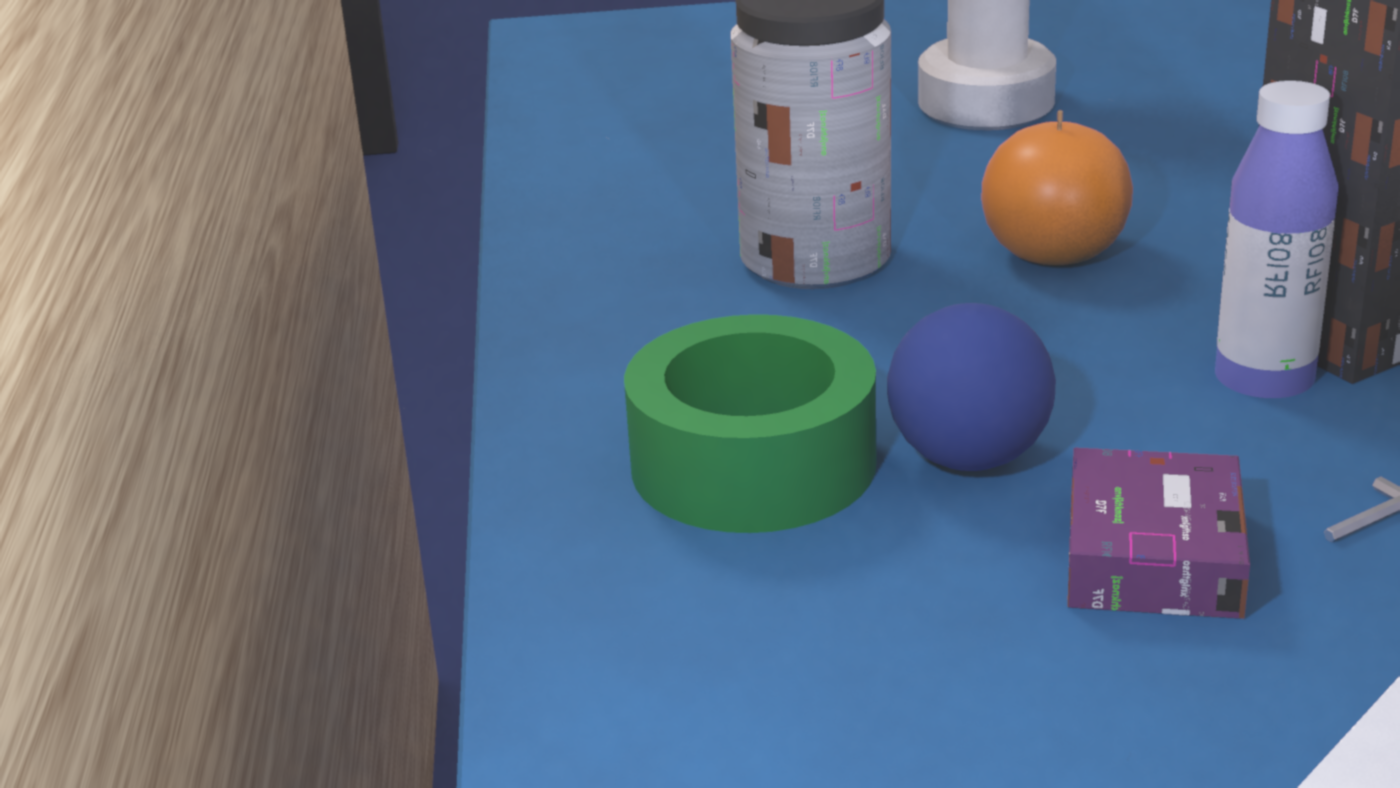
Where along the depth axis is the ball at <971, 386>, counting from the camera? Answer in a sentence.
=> The camera is 84.3 cm from the ball at <971, 386>.
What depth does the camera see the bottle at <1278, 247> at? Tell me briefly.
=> Maybe 89.3 cm.
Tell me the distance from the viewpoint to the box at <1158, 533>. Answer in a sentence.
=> That's 79.1 cm.
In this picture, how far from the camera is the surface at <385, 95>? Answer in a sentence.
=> Its depth is about 278.7 cm.
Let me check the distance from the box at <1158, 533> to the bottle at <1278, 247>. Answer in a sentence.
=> They're about 17.7 cm apart.
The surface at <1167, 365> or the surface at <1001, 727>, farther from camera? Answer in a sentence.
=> The surface at <1167, 365> is further.
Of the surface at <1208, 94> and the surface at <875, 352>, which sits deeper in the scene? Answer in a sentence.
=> The surface at <1208, 94> is further away.
